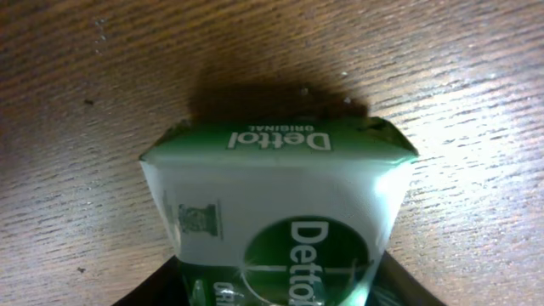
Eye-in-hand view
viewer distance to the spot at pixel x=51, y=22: 6.6 cm.
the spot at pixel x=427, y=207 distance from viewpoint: 8.7 cm.
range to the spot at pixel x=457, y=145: 7.6 cm.
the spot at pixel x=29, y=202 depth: 9.2 cm.
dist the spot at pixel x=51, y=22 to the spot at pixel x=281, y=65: 5.6 cm.
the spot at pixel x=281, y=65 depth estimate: 6.8 cm.
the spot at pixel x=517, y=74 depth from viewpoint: 6.7 cm.
